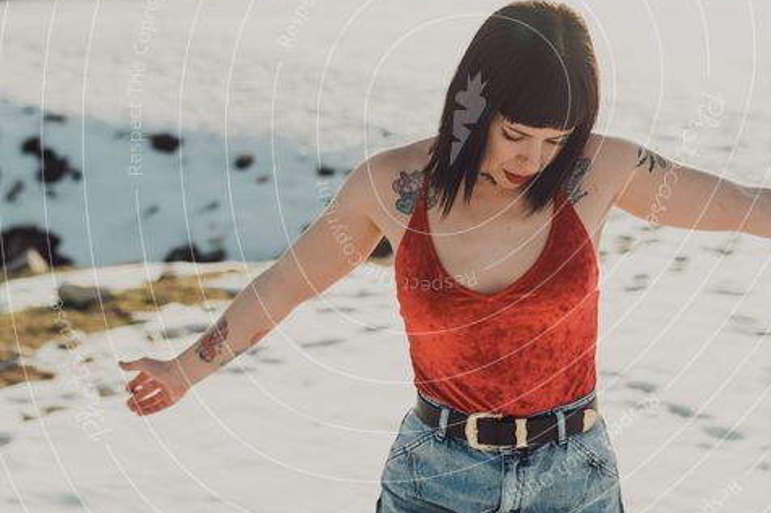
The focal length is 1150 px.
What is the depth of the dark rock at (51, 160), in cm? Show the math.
Edges: (29, 136), (74, 181)
Physical size ≈ 37.7 cm
Apparent size = sqrt((74 - 29)^2 + (181 - 136)^2) = 64 px
Depth = focal length * physical size / apparent size = 1150 * 37.7 / 64 = 677.4 cm
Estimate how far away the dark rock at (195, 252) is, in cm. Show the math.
Edges: (165, 255), (227, 255)
Physical size ≈ 35.9 cm
Apparent size = 227 - 165 = 62 px
Depth = focal length * physical size / apparent size = 1150 * 35.9 / 62 = 665.9 cm
